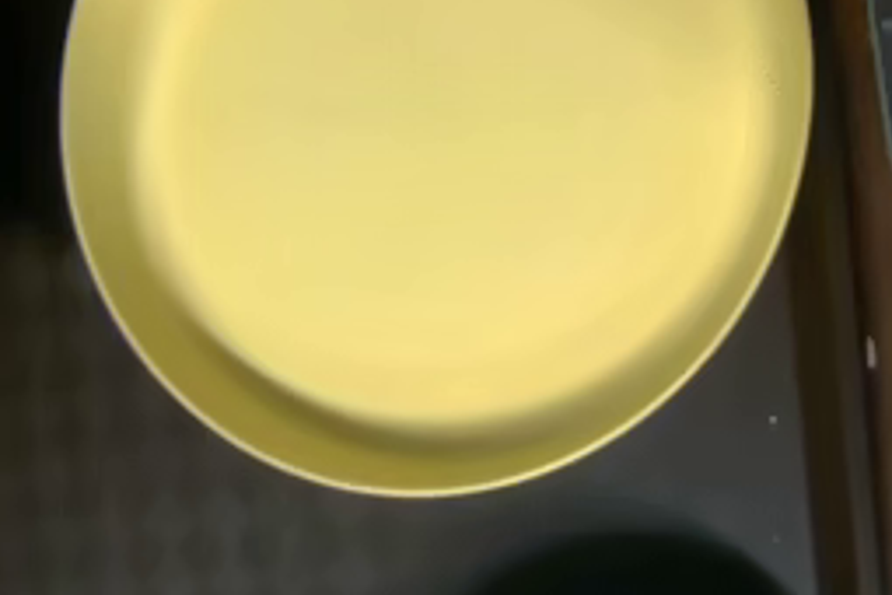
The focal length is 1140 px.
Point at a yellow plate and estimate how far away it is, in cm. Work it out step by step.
Location: (439, 78)
Edges: (64, 155), (802, 155)
Apparent size = 802 - 64 = 738 px
Real size ≈ 18.4 cm
Distance = focal length · real size / apparent size = 1140 · 18.4 / 738 = 28.4 cm
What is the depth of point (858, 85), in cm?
25.8
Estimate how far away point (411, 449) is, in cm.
28.5
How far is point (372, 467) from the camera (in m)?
0.281
